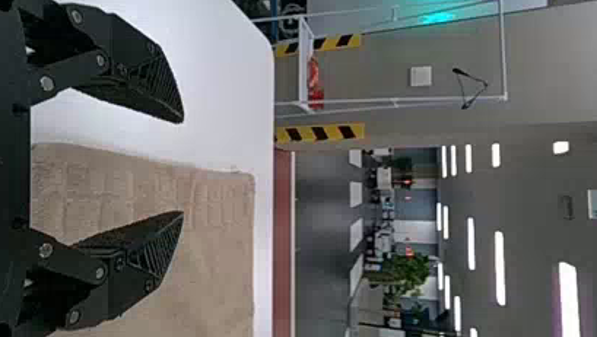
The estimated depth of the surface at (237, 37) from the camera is 48 centimeters.
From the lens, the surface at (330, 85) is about 218 centimeters away.
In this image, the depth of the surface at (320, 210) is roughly 435 centimeters.
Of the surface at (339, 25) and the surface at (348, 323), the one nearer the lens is the surface at (339, 25).
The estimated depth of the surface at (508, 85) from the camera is 183 centimeters.
